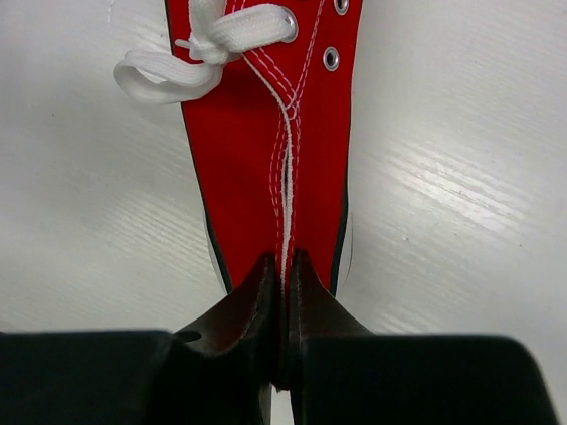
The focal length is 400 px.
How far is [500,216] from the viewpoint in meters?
0.204

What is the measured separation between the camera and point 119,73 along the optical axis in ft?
0.501

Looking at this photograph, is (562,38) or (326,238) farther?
(562,38)

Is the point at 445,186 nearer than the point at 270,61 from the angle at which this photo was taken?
No

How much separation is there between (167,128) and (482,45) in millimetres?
171

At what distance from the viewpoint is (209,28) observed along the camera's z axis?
119 millimetres

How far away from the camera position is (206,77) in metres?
0.139

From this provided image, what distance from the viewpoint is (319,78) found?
0.151 meters

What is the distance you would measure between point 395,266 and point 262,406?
150 millimetres

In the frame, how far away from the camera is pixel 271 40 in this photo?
4.93 inches

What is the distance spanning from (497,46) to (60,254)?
0.262 m

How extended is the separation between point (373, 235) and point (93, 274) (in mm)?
158

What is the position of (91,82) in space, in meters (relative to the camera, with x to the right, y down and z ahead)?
(-0.104, -0.071, 0.219)

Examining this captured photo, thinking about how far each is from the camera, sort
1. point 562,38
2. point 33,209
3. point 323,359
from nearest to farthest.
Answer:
point 323,359 → point 562,38 → point 33,209

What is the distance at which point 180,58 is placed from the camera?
153 mm

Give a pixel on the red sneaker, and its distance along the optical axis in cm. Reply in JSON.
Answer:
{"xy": [277, 117], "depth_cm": 14.2}

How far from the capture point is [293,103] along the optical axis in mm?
137

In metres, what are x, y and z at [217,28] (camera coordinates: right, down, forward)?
(-0.020, -0.055, 0.118)
